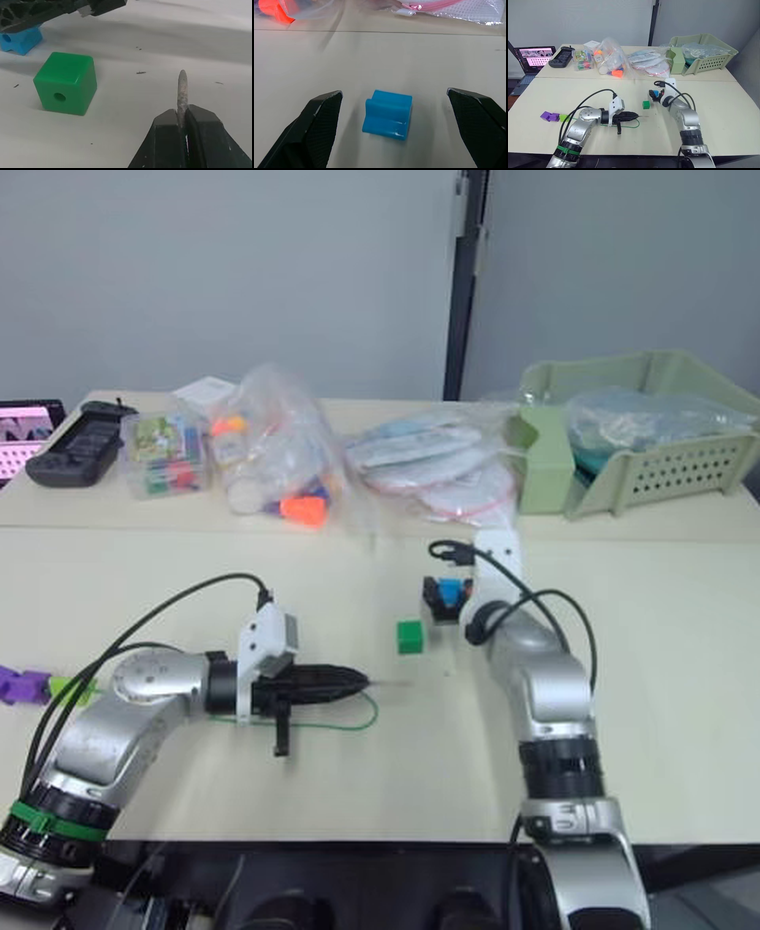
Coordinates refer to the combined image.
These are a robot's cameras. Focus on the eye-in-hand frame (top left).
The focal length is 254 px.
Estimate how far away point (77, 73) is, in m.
0.155
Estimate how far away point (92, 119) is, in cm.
16.7
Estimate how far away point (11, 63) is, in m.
0.204
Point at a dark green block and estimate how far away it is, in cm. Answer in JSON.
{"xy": [64, 83], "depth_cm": 15.0}
